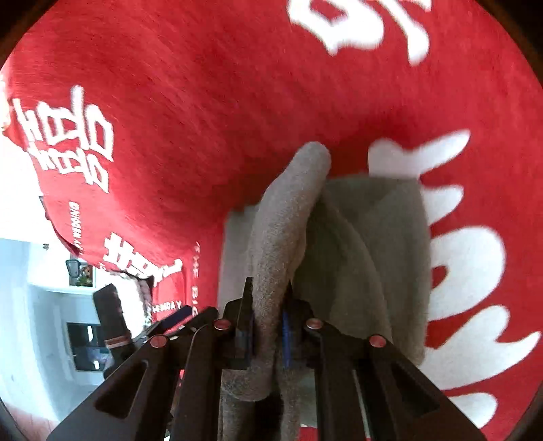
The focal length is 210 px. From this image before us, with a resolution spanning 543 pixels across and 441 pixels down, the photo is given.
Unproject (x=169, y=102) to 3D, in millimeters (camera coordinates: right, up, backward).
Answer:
(-92, 119, -151)

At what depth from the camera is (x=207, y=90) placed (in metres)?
0.142

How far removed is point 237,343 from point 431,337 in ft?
0.453

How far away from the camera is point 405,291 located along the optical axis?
0.393 ft

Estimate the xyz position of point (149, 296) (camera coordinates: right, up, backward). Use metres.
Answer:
(-0.526, -0.292, -0.780)

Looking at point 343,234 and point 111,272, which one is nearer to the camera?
point 343,234

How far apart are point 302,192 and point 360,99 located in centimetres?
12.8

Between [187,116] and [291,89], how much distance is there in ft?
0.316

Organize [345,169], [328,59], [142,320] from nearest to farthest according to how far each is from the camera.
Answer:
1. [328,59]
2. [345,169]
3. [142,320]

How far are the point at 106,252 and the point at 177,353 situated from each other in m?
0.783

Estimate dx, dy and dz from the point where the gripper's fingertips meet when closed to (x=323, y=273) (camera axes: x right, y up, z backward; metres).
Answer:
(0.041, 0.004, -0.022)

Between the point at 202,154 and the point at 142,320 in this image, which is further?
the point at 142,320

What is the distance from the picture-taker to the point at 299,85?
14.0 centimetres

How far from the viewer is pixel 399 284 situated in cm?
12.4

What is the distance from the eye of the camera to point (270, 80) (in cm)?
13.5

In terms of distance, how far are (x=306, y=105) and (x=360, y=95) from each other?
0.052 metres

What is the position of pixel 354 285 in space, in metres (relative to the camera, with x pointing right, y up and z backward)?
(0.061, -0.039, -0.136)

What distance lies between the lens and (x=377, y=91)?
13.8 cm

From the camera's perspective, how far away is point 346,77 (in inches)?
5.08

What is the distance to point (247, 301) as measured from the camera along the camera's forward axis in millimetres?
99

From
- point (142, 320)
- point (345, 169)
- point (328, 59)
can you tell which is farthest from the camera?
point (142, 320)

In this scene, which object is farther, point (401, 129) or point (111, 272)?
point (111, 272)

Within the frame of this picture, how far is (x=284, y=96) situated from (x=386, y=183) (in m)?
0.111

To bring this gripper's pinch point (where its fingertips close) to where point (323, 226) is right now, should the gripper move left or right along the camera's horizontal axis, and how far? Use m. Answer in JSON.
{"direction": "right", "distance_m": 0.041}

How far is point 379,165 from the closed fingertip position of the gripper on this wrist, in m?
0.150

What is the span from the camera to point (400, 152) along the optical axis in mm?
154

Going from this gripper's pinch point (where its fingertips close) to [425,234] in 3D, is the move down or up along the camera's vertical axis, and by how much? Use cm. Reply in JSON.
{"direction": "up", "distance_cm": 3.4}
